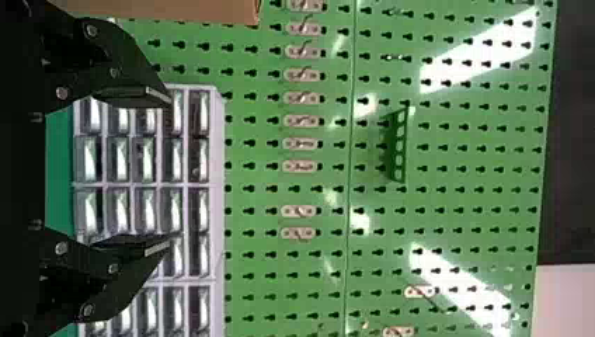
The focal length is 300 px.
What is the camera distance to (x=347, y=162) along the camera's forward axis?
75.4cm

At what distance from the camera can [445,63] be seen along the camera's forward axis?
78.7cm

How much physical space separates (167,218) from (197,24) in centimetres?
45.3

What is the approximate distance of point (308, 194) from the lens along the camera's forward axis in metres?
0.750

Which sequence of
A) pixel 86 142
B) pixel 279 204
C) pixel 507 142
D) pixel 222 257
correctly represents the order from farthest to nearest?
pixel 507 142 → pixel 279 204 → pixel 222 257 → pixel 86 142

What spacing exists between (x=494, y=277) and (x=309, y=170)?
0.595 meters

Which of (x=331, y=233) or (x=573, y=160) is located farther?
(x=573, y=160)

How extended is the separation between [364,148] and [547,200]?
641mm

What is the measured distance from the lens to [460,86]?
0.773 metres

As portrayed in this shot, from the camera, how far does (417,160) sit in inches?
30.51

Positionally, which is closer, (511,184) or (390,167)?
(390,167)

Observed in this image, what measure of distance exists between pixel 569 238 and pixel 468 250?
42.3cm

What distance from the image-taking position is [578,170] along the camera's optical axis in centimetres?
93.5

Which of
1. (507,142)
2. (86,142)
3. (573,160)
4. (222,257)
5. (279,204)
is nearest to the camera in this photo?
(86,142)

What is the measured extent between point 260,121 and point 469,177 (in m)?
0.562

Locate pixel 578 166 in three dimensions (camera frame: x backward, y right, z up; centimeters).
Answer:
(-93.4, 87.2, 1.5)

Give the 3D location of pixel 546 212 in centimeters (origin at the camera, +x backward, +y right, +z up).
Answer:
(-93.3, 77.1, -12.9)

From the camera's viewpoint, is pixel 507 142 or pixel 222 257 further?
pixel 507 142

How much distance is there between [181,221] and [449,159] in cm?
65.9

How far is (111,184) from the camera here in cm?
53.4

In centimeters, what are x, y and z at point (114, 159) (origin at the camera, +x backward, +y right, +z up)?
(-53.7, -32.9, 2.1)

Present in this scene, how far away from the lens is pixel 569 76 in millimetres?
906

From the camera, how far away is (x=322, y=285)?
0.772 m
